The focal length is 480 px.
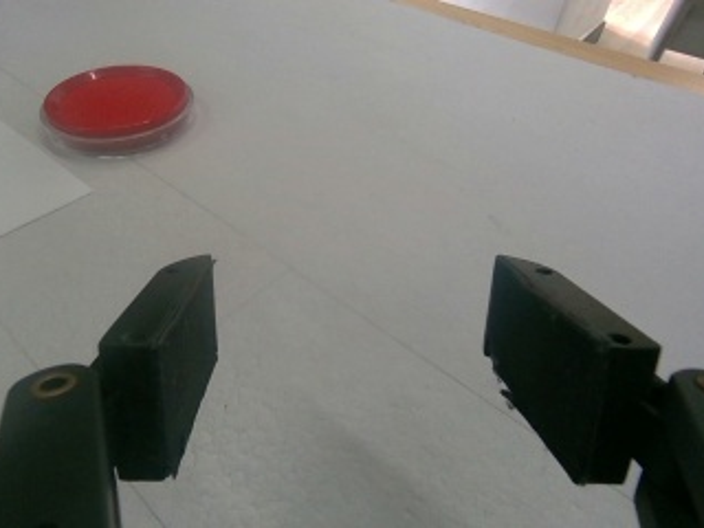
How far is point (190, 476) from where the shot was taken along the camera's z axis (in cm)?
13.3

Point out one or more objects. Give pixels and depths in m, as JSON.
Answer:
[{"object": "red dish", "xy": [117, 106], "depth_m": 0.244}]

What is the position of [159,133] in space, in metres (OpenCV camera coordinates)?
(-0.100, -0.068, 0.240)

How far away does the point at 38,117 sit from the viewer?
255mm

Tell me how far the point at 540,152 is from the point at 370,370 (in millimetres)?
172

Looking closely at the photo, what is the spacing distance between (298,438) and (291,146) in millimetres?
161

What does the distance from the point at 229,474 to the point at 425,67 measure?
0.962 feet

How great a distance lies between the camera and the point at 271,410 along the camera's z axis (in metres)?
0.150

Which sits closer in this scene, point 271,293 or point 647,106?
point 271,293

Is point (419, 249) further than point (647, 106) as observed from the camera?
No

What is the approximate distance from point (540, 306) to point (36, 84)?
32.4 cm

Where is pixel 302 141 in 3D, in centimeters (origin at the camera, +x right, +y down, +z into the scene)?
(-2.7, -6.6, 25.8)

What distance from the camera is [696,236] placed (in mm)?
229

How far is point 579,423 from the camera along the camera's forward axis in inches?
2.94

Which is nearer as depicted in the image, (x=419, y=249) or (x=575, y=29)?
(x=419, y=249)

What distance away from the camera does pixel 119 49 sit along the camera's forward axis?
0.323m

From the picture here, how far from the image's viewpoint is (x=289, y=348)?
0.166 meters

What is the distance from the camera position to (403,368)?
16.6 cm
